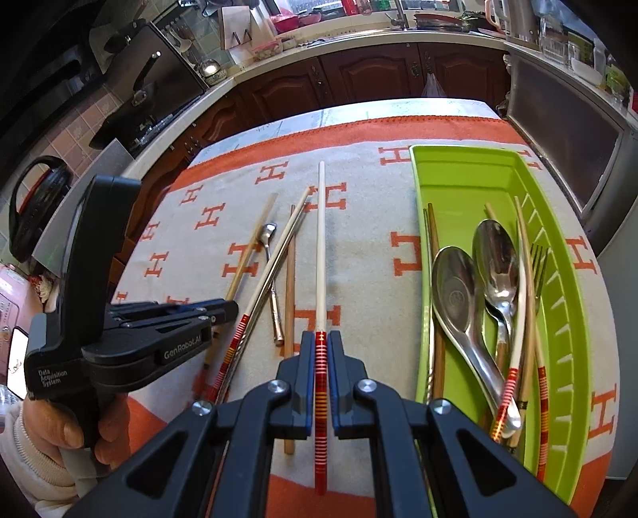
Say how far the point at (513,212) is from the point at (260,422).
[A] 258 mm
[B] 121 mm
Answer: A
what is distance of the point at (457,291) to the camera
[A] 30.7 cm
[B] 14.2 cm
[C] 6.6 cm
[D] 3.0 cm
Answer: B
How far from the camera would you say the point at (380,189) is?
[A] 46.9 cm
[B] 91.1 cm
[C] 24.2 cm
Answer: C
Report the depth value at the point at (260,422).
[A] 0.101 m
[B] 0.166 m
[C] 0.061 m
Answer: C
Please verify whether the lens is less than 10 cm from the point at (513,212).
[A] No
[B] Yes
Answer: A
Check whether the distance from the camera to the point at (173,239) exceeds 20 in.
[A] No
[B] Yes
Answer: A
